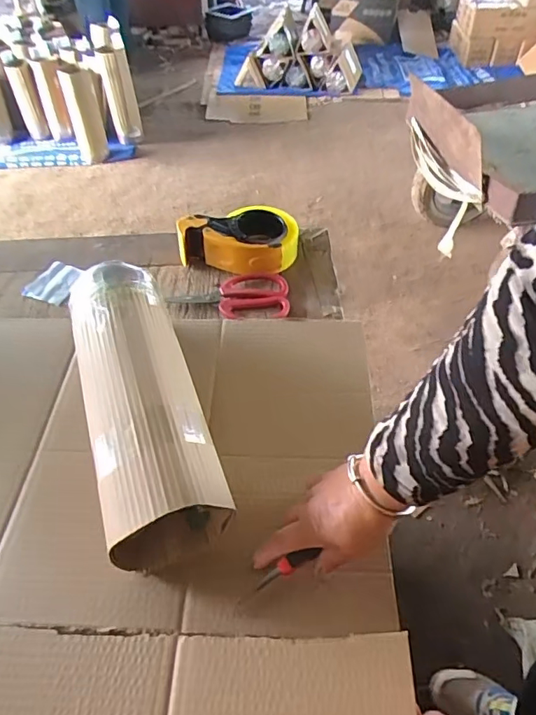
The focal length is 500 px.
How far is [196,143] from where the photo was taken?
2262mm

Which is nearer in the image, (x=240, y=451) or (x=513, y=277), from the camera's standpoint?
(x=513, y=277)

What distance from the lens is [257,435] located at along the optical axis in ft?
1.95

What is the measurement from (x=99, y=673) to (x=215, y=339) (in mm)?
384

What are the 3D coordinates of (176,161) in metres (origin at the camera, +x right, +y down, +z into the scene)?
(-0.387, -0.828, 2.131)

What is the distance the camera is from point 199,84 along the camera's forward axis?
8.182ft

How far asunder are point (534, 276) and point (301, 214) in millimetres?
1752

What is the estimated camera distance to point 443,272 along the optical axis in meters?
1.79

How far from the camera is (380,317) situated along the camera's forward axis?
5.483 ft

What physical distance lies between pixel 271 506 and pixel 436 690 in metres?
0.66

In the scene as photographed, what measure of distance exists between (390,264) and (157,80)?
1541 millimetres

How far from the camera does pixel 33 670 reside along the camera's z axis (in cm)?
42.7

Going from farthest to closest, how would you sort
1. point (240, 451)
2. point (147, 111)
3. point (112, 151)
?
point (147, 111), point (112, 151), point (240, 451)

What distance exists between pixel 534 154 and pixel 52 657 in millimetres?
1684

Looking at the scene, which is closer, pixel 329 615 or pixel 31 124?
pixel 329 615

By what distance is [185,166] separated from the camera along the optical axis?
82.84 inches

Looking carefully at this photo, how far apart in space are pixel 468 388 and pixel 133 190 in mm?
1795

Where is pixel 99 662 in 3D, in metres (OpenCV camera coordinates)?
(-0.143, 0.260, 0.428)

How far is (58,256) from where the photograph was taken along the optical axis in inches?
31.43

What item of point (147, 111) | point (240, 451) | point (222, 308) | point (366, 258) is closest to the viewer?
point (240, 451)

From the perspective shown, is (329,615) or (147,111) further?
(147,111)

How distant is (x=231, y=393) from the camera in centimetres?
63.0

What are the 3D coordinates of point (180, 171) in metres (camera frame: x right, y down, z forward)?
(-0.357, -0.763, 2.060)
